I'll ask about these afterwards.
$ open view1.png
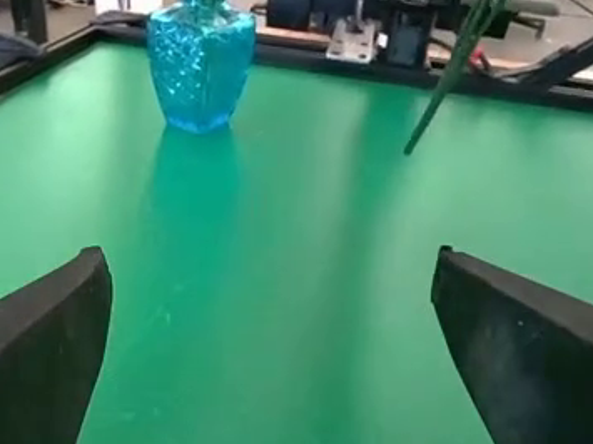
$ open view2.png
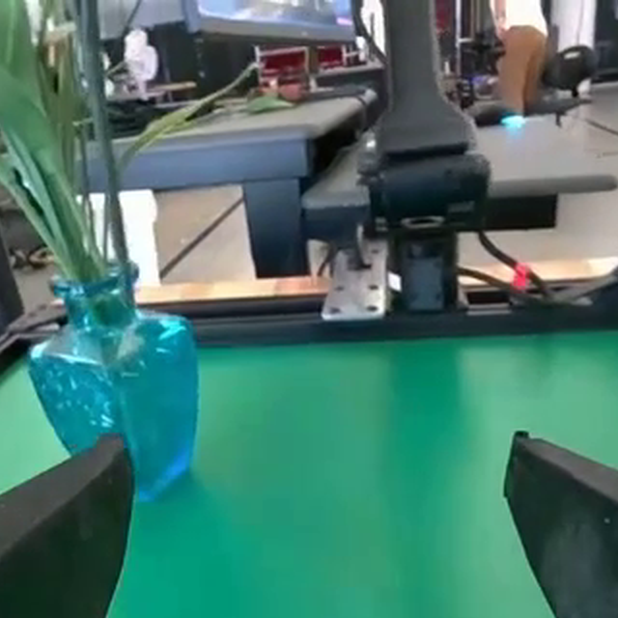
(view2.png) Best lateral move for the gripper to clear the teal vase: right.
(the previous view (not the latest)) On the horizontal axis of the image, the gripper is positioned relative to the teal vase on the right.
